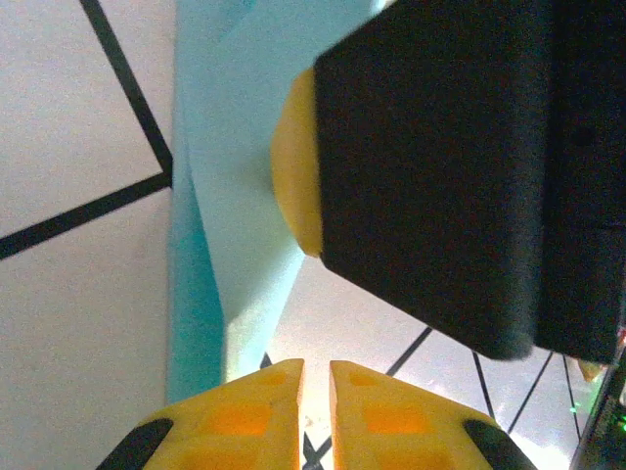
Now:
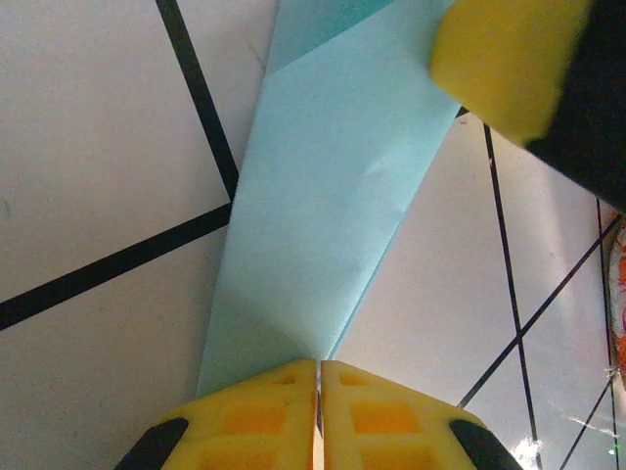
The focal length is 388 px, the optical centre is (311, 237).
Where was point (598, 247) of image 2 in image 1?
hidden
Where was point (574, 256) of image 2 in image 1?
hidden
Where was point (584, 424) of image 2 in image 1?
[533, 383]
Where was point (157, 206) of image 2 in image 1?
[94, 172]
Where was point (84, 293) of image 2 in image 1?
[33, 244]
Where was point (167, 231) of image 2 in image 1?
[105, 194]
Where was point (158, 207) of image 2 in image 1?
[95, 173]
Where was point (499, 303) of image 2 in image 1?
hidden
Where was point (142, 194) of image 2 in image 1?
[80, 162]
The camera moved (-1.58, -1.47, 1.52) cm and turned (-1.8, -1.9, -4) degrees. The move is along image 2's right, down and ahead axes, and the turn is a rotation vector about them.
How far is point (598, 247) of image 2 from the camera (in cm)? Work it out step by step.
Match in image 1: hidden, so can't triangulate
Estimated depth ≈ 21.5 cm
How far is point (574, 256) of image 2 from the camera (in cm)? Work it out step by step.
Match in image 1: hidden, so can't triangulate
Estimated depth ≈ 19.6 cm
